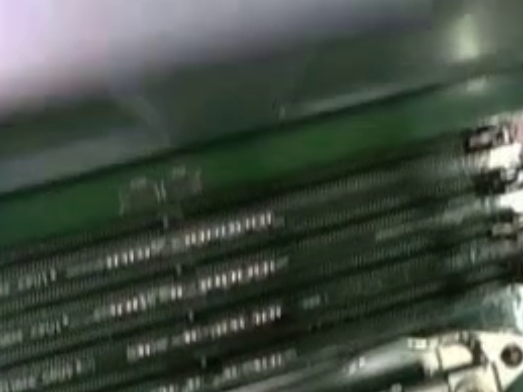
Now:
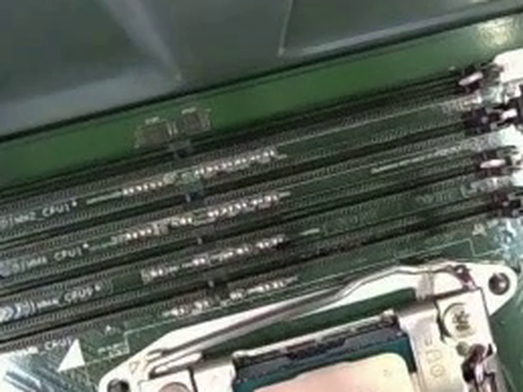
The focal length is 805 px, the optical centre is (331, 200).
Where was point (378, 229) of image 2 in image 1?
[384, 299]
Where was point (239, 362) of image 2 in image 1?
out of view
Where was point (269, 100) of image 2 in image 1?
[266, 161]
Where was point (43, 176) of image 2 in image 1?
[19, 246]
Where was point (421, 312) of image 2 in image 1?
[430, 388]
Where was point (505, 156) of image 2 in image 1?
[519, 220]
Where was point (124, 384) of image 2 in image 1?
out of view
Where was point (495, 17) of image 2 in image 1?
[506, 71]
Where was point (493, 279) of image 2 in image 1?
[505, 352]
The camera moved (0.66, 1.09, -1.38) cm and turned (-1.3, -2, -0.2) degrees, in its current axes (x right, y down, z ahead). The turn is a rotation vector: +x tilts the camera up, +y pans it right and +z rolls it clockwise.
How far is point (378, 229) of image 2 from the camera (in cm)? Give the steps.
Same point in image 1: (384, 299)
Lens distortion: small
With the camera's turn undone = (384, 299) rotated by (1.3, 2, 0.2) degrees = (412, 281)
Shift in y = 281 - 229 = 52 px
Pixels from centre = 281 - 200 = 81 px
Depth = (focal length * move down - pixels from centre * move ahead) / shift = (805 * 1.09 - 81 * (-1.38)) / 52 = (877.45 - (-111.78)) / 52 = 989.23 / 52 = 19.0 cm
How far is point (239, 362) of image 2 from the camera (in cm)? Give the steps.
Same point in image 1: out of view, so can't triangulate
Depth: about 18.6 cm
